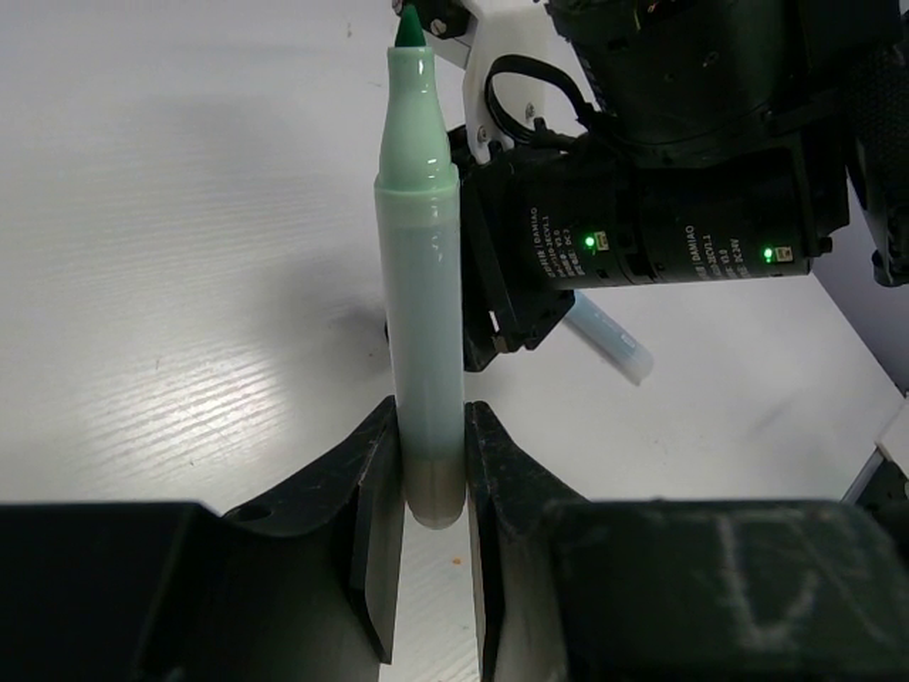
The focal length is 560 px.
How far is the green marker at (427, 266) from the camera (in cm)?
9.5
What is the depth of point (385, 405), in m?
0.129
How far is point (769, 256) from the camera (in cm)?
17.6
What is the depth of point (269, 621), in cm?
4.1
